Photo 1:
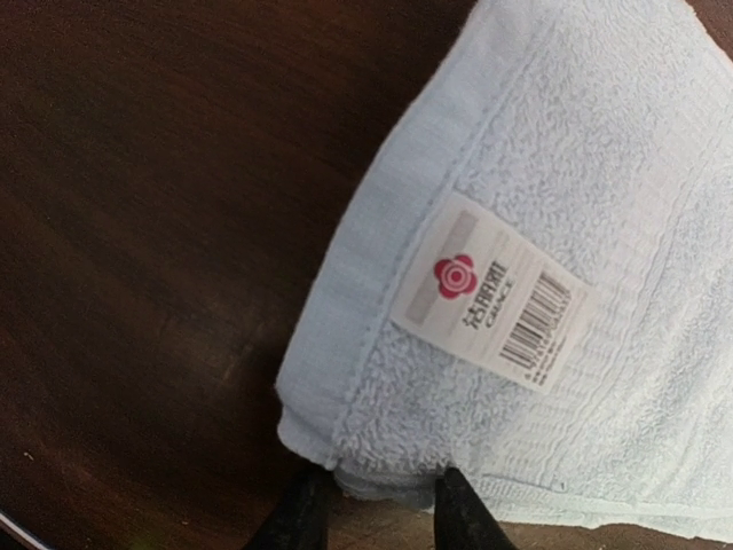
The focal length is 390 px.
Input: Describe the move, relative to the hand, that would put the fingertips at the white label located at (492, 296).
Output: Roughly 24 mm to the right, 51 mm up and 10 mm forward.
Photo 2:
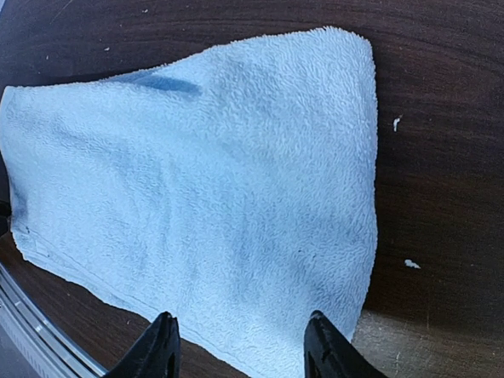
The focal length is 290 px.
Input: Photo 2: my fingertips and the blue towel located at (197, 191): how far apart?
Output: Around 75 mm, I'd say.
